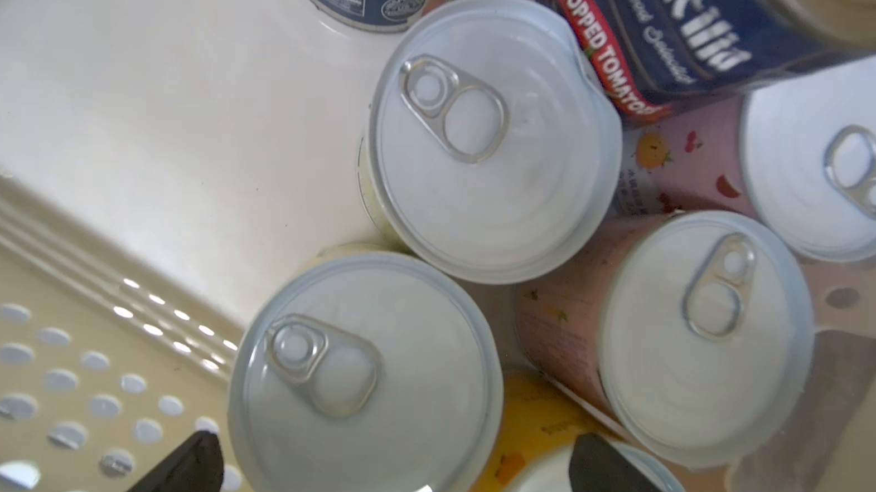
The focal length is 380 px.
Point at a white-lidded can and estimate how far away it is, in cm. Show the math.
Pixel: (491, 149)
Edge pixels: (372, 106), (618, 172)
Span in the image = √((618 - 372)² + (172 - 106)²) = 255 px
True span ≈ 7.5 cm
Depth = focal length × true span / span in the image = 380 × 7.5 / 255 = 11.2 cm
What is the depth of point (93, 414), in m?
0.109
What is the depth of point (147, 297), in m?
0.152
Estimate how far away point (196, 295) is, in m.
0.156
